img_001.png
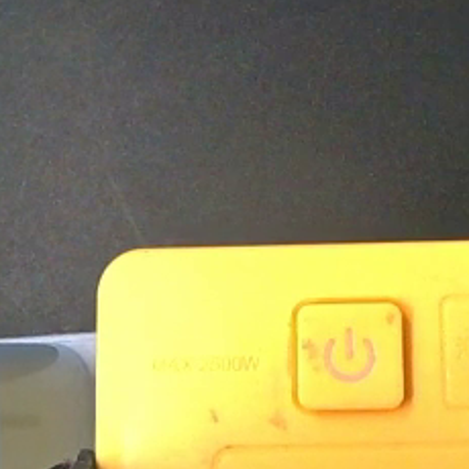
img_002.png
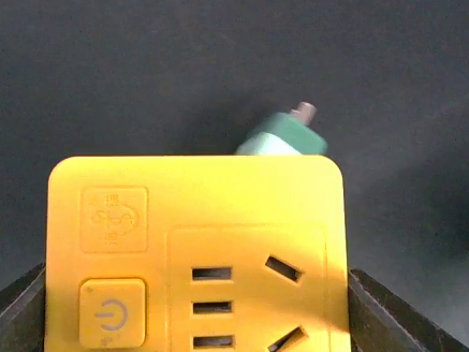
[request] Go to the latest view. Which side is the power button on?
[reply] left
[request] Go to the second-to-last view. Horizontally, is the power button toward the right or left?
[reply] right
